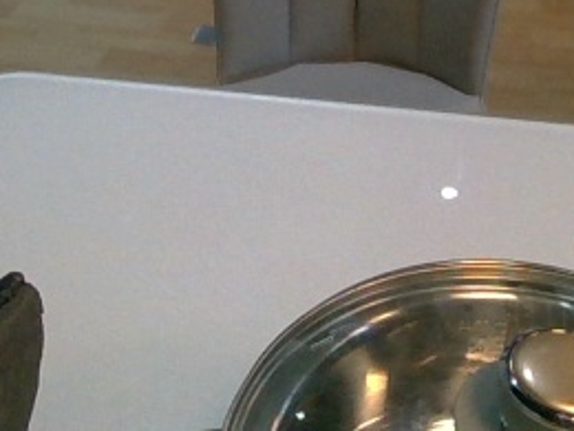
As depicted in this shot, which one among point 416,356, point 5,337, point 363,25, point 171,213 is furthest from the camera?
point 363,25

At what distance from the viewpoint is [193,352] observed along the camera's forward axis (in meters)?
0.58

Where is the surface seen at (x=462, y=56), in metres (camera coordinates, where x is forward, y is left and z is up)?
(1.406, -0.285, 0.258)

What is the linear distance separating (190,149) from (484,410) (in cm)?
50.3

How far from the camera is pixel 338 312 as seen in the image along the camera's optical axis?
0.40 metres

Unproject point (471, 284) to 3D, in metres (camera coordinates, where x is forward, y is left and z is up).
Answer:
(0.417, -0.087, -0.032)

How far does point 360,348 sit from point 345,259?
0.26 m

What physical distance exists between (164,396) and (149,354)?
1.55 inches

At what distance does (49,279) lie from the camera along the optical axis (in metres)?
0.64

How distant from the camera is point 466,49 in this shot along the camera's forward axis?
139.7cm

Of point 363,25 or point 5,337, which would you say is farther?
point 363,25

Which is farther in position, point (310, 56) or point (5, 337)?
point (310, 56)

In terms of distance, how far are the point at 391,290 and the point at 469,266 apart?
0.04 metres

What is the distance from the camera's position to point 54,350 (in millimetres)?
585

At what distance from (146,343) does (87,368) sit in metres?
0.04

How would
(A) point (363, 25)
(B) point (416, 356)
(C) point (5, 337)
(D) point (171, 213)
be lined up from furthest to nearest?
(A) point (363, 25)
(D) point (171, 213)
(B) point (416, 356)
(C) point (5, 337)

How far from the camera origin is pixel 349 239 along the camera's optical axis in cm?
67.7

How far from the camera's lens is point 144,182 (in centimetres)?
73.8

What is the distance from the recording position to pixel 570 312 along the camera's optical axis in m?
0.41

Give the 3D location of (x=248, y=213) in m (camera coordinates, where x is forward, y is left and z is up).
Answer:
(0.702, 0.030, 0.003)

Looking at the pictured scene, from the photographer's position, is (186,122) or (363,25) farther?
(363,25)

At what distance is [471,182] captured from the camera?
0.74m

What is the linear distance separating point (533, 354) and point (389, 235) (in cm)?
37.6
